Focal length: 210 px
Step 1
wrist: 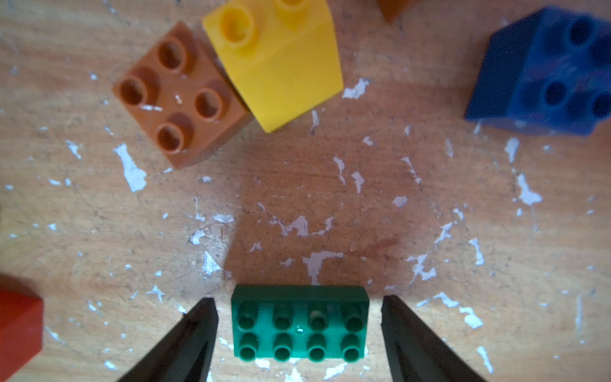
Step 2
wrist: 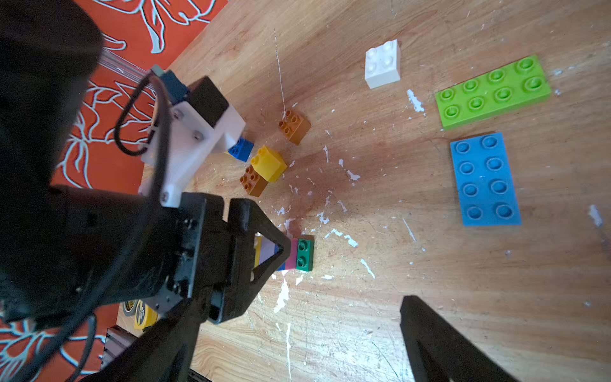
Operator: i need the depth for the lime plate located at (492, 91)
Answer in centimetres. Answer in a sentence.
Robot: From where the picture was taken, the lime plate located at (492, 91) is about 16.8cm away.
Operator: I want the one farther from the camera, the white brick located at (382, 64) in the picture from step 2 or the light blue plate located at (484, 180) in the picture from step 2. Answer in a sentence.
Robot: In terms of distance to the camera, between the white brick located at (382, 64) in the picture from step 2 and the light blue plate located at (484, 180) in the picture from step 2 the larger belongs to the white brick.
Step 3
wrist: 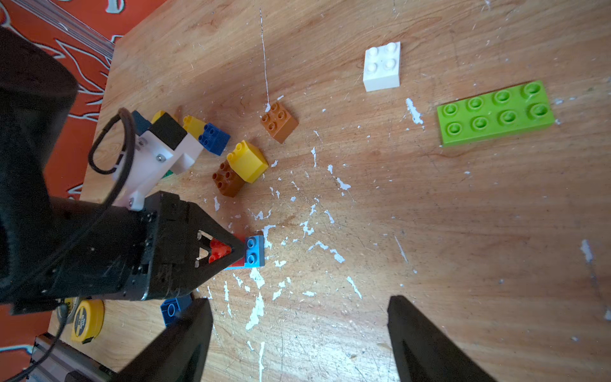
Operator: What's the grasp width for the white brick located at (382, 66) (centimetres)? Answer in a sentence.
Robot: The white brick located at (382, 66) is approximately 3.2cm in width.
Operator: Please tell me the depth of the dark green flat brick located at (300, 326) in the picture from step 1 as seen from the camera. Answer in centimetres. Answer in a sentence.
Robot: The depth of the dark green flat brick located at (300, 326) in the picture from step 1 is 9.8cm.
